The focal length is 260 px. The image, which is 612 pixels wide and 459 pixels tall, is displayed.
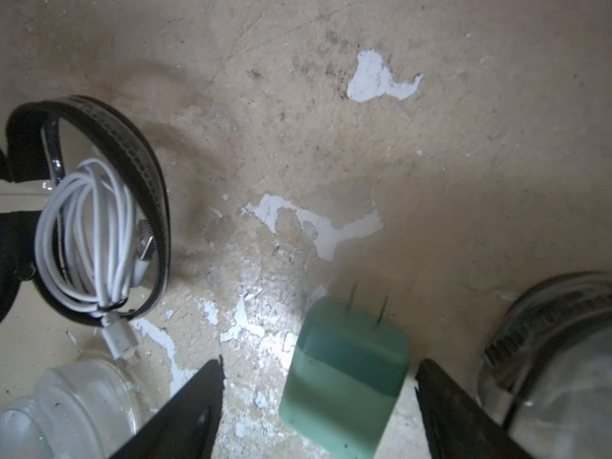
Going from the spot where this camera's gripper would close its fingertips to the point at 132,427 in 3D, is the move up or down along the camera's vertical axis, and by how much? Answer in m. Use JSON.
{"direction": "down", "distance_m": 0.061}

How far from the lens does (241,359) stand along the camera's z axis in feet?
0.458

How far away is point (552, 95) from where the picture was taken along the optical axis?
91mm

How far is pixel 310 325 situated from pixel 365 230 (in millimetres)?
45

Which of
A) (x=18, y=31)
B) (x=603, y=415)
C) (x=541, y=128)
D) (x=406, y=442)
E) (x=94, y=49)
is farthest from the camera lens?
(x=18, y=31)

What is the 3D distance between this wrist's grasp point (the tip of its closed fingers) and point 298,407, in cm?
1.9

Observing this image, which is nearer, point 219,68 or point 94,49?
point 219,68

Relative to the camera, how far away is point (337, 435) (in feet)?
0.321

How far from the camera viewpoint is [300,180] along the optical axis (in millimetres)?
125

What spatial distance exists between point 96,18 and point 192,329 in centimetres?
18.8

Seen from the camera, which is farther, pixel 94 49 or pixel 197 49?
pixel 94 49

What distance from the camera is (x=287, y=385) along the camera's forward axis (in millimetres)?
105

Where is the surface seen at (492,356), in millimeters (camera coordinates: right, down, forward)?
(69, 43, 91)

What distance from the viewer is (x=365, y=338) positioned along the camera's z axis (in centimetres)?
9.6

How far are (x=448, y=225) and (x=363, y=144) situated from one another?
49 mm

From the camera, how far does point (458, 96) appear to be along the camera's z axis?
101 millimetres

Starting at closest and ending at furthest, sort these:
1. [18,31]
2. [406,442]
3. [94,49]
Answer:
[406,442], [94,49], [18,31]

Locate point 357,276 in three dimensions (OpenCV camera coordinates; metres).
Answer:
(0.024, 0.020, 0.117)

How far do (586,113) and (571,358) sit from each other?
0.263 ft

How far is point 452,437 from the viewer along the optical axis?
0.237ft

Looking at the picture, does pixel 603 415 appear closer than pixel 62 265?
Yes

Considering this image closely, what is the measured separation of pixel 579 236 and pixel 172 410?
0.473 ft

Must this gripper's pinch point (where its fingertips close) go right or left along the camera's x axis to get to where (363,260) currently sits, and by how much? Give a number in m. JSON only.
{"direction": "right", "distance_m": 0.021}

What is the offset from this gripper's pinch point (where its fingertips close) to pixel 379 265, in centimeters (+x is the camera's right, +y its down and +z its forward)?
(2.8, -3.5, 1.9)

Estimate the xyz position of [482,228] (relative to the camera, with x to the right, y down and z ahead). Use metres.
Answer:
(0.071, 0.000, 0.100)

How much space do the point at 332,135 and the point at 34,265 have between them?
16.0 cm

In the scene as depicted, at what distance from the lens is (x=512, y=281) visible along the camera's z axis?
0.097 m
